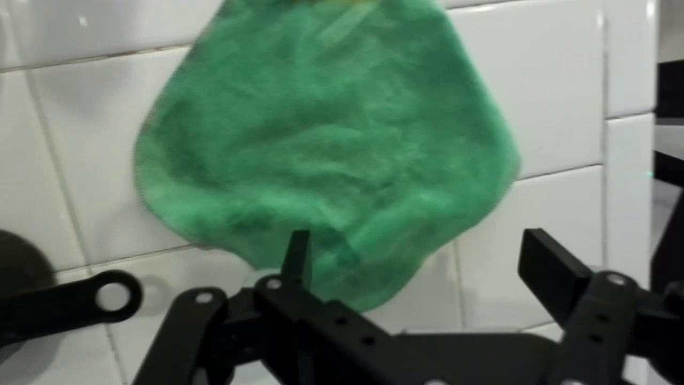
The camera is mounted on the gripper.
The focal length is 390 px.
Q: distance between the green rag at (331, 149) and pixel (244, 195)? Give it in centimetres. Around 6.0 centimeters.
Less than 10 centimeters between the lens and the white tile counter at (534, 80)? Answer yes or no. no
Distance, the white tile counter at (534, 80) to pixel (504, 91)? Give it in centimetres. Best guess: 2.1 centimeters.
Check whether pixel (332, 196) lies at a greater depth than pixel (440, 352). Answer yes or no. yes
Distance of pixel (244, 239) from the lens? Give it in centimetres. It's 23.8 centimeters away.
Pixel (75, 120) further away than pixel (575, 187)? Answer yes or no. no
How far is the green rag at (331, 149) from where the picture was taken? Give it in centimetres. Roughly 24.1 centimeters from the viewpoint.
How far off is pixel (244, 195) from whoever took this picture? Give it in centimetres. The depth is 23.5 centimeters.
